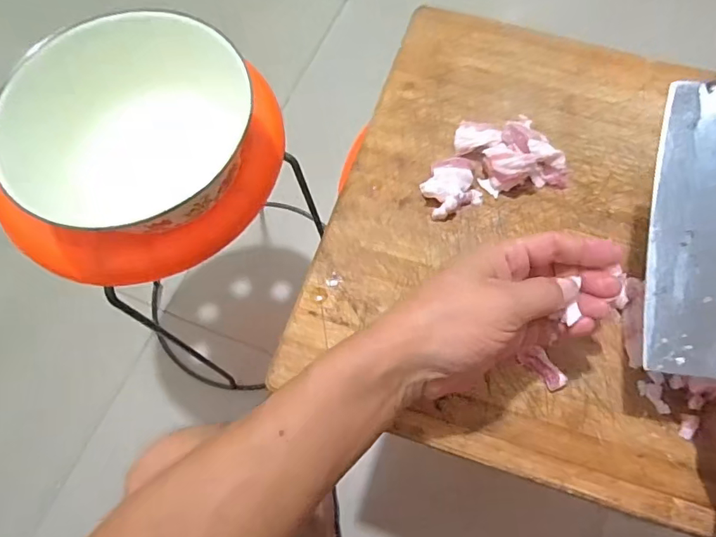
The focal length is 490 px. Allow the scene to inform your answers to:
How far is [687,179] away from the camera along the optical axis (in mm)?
297

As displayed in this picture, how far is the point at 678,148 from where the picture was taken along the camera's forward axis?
30.1cm

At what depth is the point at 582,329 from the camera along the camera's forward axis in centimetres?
29.6

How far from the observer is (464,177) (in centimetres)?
40.5

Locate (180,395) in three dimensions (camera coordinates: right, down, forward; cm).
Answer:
(-29.7, 21.5, 83.4)

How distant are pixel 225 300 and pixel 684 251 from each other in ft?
2.301

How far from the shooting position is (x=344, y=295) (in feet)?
1.259

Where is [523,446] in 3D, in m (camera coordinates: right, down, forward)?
(0.117, 0.125, 0.334)

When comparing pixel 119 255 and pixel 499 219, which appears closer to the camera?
pixel 499 219

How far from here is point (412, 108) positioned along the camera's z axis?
0.447 m

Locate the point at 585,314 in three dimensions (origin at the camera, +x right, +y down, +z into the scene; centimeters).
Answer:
(14.1, 2.9, 29.8)

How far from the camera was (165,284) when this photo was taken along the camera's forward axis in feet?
2.975

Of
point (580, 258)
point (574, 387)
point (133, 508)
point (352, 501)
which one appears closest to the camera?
point (133, 508)

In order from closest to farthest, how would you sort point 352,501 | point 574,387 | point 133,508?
point 133,508 < point 574,387 < point 352,501

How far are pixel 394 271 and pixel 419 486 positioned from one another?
505mm

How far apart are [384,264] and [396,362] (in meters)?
0.141

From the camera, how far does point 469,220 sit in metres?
0.401

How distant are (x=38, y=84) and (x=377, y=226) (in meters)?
0.290

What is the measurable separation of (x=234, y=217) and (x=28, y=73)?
0.185 m

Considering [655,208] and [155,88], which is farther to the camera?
[155,88]

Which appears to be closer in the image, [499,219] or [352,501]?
[499,219]

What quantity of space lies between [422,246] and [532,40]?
23.7 cm

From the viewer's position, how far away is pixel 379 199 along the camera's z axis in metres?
0.413
